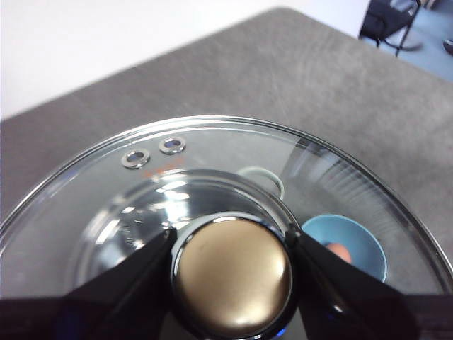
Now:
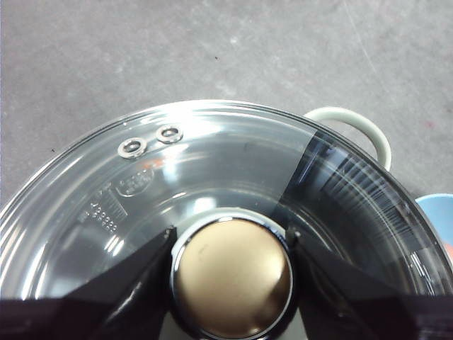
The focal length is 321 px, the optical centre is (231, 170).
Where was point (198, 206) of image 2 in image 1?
[182, 224]
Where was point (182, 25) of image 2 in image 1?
[169, 119]
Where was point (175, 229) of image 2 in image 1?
on the gripper
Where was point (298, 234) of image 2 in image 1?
on the gripper
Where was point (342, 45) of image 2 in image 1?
hidden
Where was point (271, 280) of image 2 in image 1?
moved
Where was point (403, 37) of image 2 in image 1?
[317, 120]
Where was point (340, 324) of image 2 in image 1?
on the gripper
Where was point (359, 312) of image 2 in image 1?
on the gripper
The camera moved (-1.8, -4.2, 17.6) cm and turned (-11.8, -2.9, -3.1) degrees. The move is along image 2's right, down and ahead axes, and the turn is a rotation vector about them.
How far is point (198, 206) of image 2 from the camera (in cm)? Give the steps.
Same point in image 1: (182, 224)
Lens distortion: small
Corrected for the turn = (182, 224) rotated by (11.8, 2.9, 3.1) degrees = (198, 155)
Shift in y = 155 - 206 = -51 px
Pixels from centre = 155 - 170 = -15 px
Depth = (focal length * move down - pixels from centre * move ahead) / shift = (321 * (-4.2) - (-15) * 17.6) / (-51) = (-1348.2 - (-264)) / (-51) = -1084.2 / (-51) = 21.3 cm
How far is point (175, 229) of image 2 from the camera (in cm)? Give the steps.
Same point in image 1: it moves with the camera, so can't triangulate
Estimated depth ≈ 12.6 cm
